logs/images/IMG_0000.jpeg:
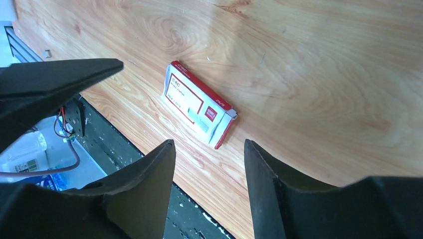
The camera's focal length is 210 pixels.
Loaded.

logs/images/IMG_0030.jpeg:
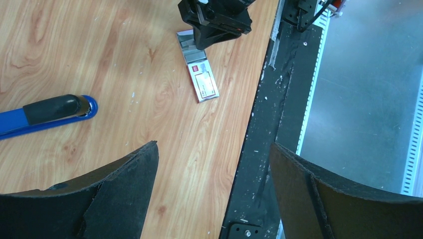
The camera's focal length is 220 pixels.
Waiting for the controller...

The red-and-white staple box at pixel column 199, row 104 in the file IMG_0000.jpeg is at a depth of 0.178 metres.
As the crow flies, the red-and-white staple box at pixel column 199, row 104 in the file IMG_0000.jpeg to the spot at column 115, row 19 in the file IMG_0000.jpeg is 0.149 metres.
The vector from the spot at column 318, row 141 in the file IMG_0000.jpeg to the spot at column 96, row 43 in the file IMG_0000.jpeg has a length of 0.282 metres.
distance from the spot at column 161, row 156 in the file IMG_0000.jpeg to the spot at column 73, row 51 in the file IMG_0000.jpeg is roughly 0.318 metres
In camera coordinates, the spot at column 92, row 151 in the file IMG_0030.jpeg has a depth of 0.329 metres.
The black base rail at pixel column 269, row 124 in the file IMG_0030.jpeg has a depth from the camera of 0.427 metres.
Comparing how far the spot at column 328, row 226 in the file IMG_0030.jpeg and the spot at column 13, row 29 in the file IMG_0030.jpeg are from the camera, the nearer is the spot at column 328, row 226 in the file IMG_0030.jpeg.
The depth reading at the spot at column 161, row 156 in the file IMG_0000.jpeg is 0.110 metres.
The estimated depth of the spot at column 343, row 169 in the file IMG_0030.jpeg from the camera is 0.485 metres.
